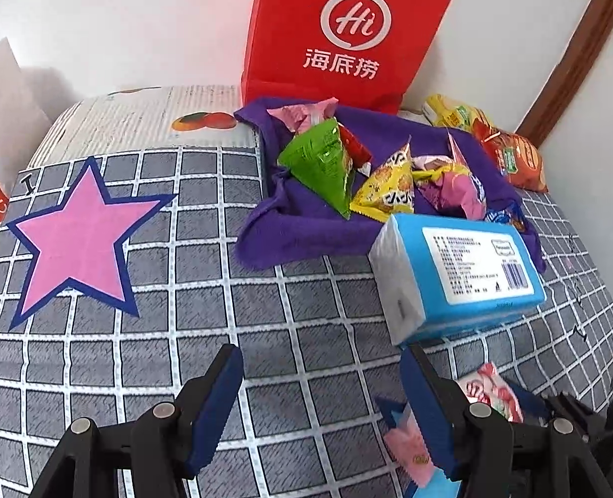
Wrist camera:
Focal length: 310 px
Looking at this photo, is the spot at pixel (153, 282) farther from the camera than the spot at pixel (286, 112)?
No.
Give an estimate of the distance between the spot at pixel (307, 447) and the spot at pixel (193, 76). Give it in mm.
distance from the spot at pixel (307, 447) to the spot at pixel (193, 76) is roughly 495 millimetres
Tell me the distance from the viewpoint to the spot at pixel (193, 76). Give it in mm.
Looking through the camera, the spot at pixel (193, 76) is about 400 millimetres away.
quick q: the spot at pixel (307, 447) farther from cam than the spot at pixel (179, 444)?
Yes.
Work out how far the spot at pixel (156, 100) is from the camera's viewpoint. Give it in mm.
In this image, the depth of the spot at pixel (156, 100) is roughly 364 millimetres.
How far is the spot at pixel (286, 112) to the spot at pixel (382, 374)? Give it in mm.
The real-world distance between the spot at pixel (286, 112) and the spot at pixel (382, 374) is approximately 263 millimetres.
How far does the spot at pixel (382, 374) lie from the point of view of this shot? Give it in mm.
The spot at pixel (382, 374) lies at roughly 206 millimetres from the camera.
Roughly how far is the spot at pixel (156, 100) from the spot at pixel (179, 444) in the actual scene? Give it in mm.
In the real scene, the spot at pixel (156, 100) and the spot at pixel (179, 444) are separated by 441 millimetres, point to point.
